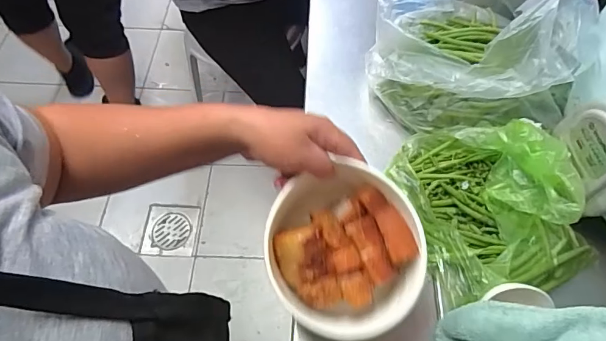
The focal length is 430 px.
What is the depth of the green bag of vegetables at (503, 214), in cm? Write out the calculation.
Opposite edges: (420, 222), (584, 192)
Actual span ~ 17.2 cm
Span in the image = sqrt((584 - 420)**2 + (222 - 192)**2) = 167 px
Depth = focal length * actual span / span in the image = 430 * 17.2 / 167 = 44.3 cm
